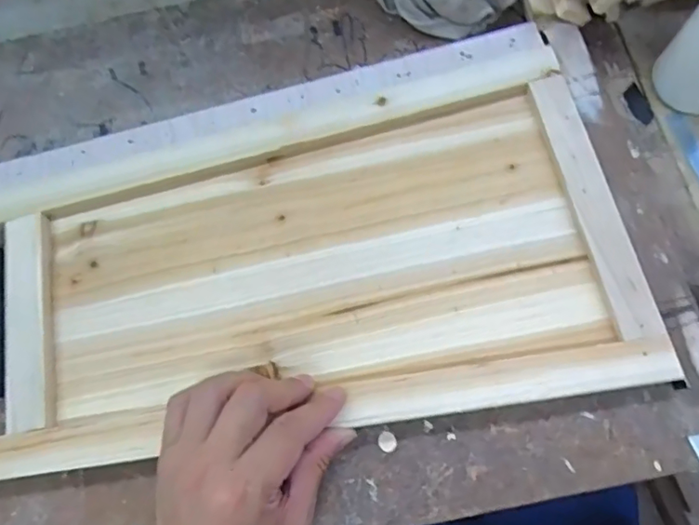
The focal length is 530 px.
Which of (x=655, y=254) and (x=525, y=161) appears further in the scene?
(x=525, y=161)

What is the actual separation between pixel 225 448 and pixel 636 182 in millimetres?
323

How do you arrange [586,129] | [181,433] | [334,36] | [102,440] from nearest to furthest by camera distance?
[181,433], [102,440], [586,129], [334,36]

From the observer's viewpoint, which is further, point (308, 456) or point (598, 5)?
point (598, 5)

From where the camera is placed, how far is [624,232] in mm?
361

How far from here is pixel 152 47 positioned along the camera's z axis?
0.463 m

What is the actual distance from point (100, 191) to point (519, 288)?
318 millimetres

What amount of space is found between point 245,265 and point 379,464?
0.165 m

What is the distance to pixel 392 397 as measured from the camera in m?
0.335

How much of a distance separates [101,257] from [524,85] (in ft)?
1.127

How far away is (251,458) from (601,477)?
21.6cm

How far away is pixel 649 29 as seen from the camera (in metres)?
0.437

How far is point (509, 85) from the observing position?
0.407 metres

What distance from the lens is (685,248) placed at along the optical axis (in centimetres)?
36.9

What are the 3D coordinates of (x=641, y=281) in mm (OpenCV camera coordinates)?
(192, 13, 350)

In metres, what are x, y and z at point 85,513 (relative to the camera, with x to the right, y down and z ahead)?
(-0.170, 0.162, 0.345)

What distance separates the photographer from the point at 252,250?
38.6 cm

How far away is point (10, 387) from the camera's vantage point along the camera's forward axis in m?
0.363

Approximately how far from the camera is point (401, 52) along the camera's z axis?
17.28 inches

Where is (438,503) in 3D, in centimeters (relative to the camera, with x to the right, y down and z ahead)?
(5.6, 15.1, 33.4)

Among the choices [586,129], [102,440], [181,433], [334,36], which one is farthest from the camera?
[334,36]

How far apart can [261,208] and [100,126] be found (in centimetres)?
16.7

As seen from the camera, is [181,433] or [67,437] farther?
[67,437]
